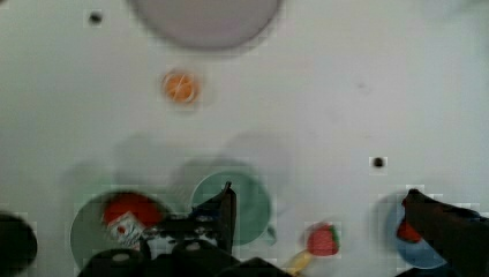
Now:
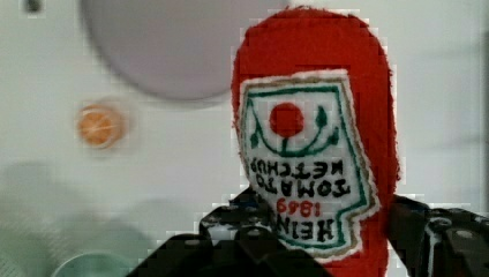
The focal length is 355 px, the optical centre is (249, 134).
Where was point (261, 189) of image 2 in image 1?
moved
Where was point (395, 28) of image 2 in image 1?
[295, 105]
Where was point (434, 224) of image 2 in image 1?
on the gripper
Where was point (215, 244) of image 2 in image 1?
on the gripper
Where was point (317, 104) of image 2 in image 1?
out of view
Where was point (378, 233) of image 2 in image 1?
moved
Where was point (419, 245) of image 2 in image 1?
on the gripper
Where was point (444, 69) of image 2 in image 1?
[343, 125]
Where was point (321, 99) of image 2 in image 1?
out of view
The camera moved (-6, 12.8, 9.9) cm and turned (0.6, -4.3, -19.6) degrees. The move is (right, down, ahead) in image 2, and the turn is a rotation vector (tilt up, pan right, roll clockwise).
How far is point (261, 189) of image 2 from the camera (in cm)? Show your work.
In image 1: it moved, so can't triangulate
Depth ~ 13.9 cm
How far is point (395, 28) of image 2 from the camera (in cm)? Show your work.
In image 1: (295, 105)
Lens distortion: small
Without the rotation = (295, 105) rotated by (-0.6, 4.3, 19.6) degrees = (328, 130)
Disparity in y = 130 - 28 = 102 px
Pixels from centre = 130 - 134 = -4 px
Depth = (focal length * move down - pixels from centre * move ahead) / disparity = (355 * 12.8 - (-4) * 9.9) / 102 = (4544 - (-39.6)) / 102 = 4583.6 / 102 = 44.9 cm
